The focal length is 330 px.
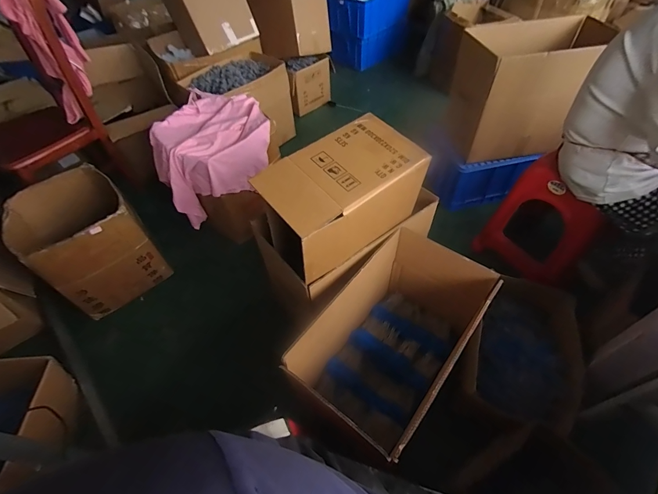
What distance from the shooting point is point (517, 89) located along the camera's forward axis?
1.329m

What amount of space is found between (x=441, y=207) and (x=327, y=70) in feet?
4.995

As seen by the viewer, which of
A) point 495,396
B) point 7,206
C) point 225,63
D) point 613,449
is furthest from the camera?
point 225,63

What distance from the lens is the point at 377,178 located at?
2.663 ft

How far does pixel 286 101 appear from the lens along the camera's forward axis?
2122 millimetres

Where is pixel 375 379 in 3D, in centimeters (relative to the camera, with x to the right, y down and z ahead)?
(15.2, 43.1, 106.3)

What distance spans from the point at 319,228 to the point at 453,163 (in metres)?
1.188

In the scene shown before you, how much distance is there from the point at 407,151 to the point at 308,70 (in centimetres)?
194.4

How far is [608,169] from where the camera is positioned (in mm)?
940

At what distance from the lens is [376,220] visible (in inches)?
35.30

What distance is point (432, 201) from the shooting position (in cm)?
108.4

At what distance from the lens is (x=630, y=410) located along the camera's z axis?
711 mm

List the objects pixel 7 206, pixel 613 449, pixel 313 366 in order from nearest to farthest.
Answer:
pixel 613 449 → pixel 313 366 → pixel 7 206

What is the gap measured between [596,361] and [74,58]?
2.360m

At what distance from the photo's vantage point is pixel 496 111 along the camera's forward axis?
4.598 feet

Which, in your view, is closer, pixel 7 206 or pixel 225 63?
pixel 7 206

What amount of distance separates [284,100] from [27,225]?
4.877 feet

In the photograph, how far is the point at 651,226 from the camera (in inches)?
37.11

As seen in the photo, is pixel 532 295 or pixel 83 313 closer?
pixel 532 295

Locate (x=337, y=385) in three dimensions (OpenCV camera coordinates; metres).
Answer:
(0.027, 0.452, 1.072)

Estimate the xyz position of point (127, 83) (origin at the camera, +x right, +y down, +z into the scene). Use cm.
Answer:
(-135.7, -110.2, 220.3)

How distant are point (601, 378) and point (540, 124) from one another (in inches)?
43.04

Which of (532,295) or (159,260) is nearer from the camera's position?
(532,295)
